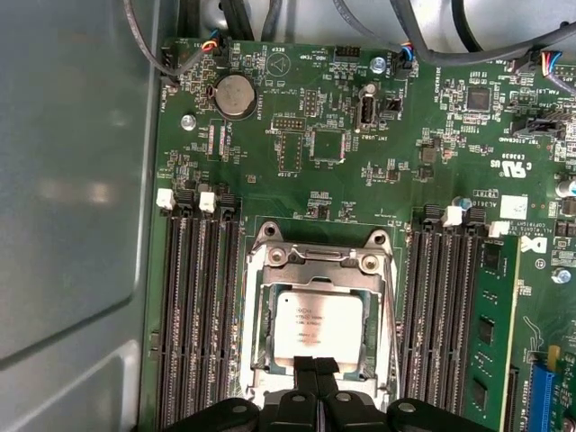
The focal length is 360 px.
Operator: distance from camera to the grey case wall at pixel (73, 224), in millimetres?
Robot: 126mm.
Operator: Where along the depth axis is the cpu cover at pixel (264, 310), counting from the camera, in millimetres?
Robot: 182mm.
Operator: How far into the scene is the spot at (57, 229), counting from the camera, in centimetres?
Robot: 11.8cm.
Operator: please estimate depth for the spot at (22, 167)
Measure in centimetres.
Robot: 10.1cm.
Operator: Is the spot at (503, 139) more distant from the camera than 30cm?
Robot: No.
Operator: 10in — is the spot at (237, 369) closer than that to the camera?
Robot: Yes.
